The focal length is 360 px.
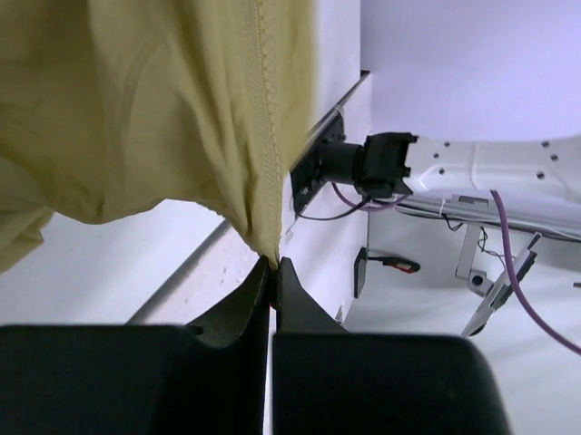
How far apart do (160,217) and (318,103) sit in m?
0.332

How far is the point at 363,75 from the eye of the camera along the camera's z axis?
0.702m

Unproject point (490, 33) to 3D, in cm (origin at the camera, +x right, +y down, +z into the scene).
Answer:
(33.6, -31.2, 58.5)

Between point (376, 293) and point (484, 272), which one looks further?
point (376, 293)

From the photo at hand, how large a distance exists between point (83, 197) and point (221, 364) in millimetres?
161

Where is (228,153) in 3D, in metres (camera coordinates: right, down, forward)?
(-0.023, -0.025, 0.133)

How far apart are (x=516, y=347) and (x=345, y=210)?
835 millimetres

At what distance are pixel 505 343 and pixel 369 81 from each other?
3.201 ft

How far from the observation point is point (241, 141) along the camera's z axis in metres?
0.134

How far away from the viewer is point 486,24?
57.9cm

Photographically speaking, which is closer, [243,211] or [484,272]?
[243,211]

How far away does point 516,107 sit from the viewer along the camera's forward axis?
63.8cm

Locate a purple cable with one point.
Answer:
(517, 288)

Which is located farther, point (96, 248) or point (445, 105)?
point (445, 105)

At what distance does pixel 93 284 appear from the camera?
0.242 metres

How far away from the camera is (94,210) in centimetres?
17.7

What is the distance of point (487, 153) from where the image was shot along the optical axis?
402mm

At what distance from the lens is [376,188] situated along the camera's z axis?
0.490 m
